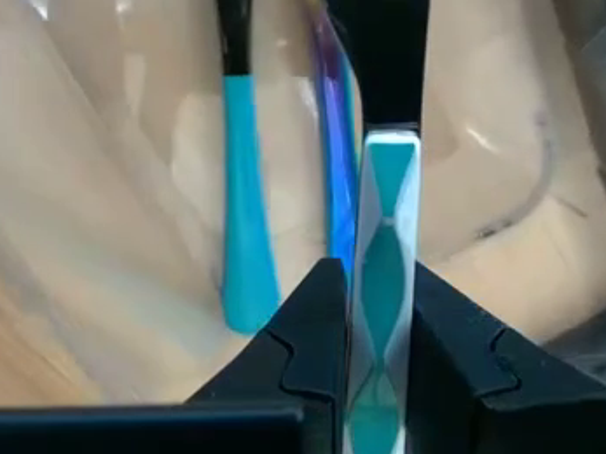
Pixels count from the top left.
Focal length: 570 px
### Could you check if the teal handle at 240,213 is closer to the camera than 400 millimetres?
yes

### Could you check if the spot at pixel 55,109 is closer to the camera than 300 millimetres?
yes

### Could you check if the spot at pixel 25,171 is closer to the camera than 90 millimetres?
no

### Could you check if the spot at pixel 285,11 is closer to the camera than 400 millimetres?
yes

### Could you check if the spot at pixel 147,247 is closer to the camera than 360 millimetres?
yes

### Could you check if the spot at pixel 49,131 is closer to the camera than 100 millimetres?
no

